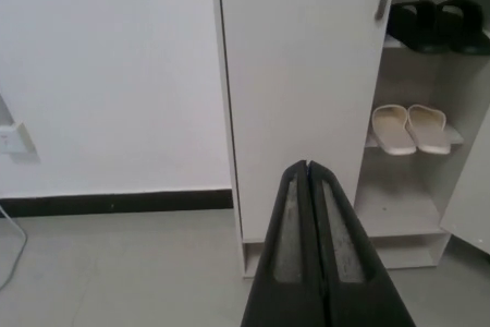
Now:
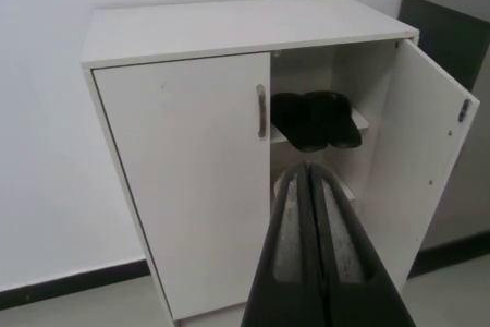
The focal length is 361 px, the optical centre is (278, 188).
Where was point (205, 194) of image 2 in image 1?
[303, 82]
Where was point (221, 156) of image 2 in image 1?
[329, 34]
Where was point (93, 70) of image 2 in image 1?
out of view
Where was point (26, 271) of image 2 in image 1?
[112, 180]
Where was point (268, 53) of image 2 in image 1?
out of view
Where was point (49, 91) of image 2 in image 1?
out of view
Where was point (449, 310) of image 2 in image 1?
out of view
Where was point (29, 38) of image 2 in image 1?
out of view
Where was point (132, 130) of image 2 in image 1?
out of view
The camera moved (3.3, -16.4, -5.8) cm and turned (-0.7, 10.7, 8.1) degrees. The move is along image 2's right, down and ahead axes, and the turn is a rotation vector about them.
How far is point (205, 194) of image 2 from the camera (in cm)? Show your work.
In image 1: (303, 82)
Lens distortion: small
With the camera's turn undone = (303, 82) rotated by (0.7, -10.7, -8.1) degrees = (220, 79)
Shift in y = 79 − 194 = -115 px
Pixels from centre = 79 − 188 = -109 px
Depth = (focal length × move down − pixels from centre × move ahead) ÷ shift = (361 × (-16.4) − (-109) × (-5.8)) ÷ (-115) = (-5920.4 − 632.2) ÷ (-115) = -6552.6 ÷ (-115) = 57.0 cm
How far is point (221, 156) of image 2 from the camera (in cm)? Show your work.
In image 1: (329, 34)
Lens distortion: small
With the camera's turn undone = (329, 34) rotated by (0.7, -10.7, -8.1) degrees = (239, 28)
Shift in y = 28 − 156 = -128 px
Pixels from centre = 28 − 188 = -160 px
Depth = (focal length × move down − pixels from centre × move ahead) ÷ shift = (361 × (-16.4) − (-160) × (-5.8)) ÷ (-128) = (-5920.4 − 928) ÷ (-128) = -6848.4 ÷ (-128) = 53.5 cm
